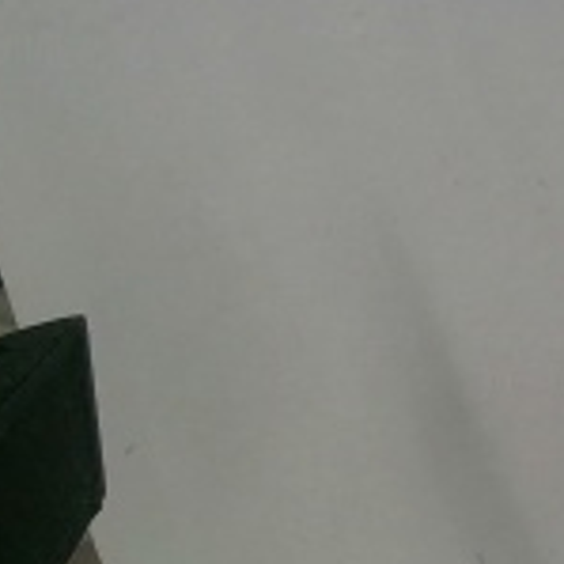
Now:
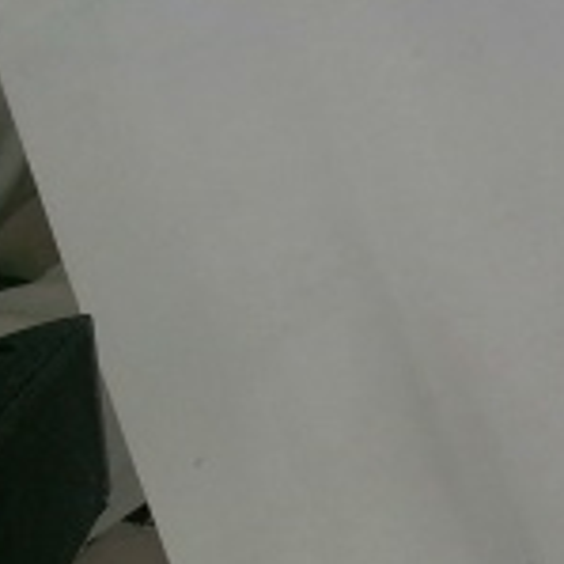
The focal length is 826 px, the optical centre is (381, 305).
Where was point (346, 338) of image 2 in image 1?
[286, 319]
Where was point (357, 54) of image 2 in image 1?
[297, 18]
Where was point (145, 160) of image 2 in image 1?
[76, 135]
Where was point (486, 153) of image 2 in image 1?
[433, 120]
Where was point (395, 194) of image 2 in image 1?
[337, 166]
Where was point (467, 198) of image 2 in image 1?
[413, 168]
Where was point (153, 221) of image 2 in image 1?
[84, 199]
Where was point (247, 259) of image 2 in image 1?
[183, 237]
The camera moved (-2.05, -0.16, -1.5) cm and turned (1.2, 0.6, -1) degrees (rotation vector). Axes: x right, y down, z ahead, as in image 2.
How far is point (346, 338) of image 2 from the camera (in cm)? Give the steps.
Same point in image 1: (286, 319)
Lens distortion: small
With the camera's turn undone = (286, 319) rotated by (-1.2, -0.6, 1) degrees = (277, 335)
Disparity in x = 277 - 346 = -69 px
Pixels from centre = 277 - 381 = -104 px
Depth = (focal length * move right - pixels from centre * move ahead) / disparity = (826 * (-2.05) - (-104) * (-1.5)) / (-69) = (-1693.3 - 156) / (-69) = -1849.3 / (-69) = 26.8 cm
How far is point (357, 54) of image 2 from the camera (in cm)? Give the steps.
Same point in image 1: (297, 18)
Lens distortion: small
With the camera's turn undone = (297, 18) rotated by (-1.2, -0.6, 1) degrees = (294, 35)
Disparity in x = 294 - 357 = -63 px
Pixels from centre = 294 - 381 = -87 px
Depth = (focal length * move right - pixels from centre * move ahead) / disparity = (826 * (-2.05) - (-87) * (-1.5)) / (-63) = (-1693.3 - 130.5) / (-63) = -1823.8 / (-63) = 28.9 cm
